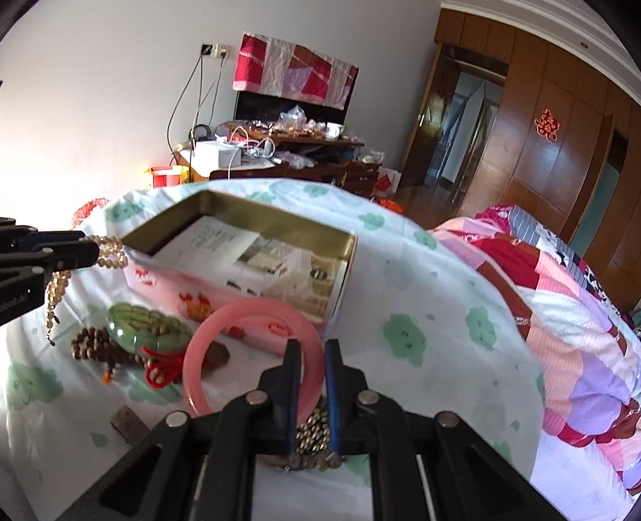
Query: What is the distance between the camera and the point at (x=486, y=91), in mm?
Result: It's about 2668 millimeters away.
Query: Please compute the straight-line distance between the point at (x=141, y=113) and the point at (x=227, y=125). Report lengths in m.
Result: The distance is about 0.537 meters.
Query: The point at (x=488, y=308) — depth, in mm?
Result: It's 296 millimeters away.
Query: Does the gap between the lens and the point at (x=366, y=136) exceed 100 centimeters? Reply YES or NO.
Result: YES.
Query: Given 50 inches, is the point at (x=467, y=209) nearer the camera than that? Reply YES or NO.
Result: NO.
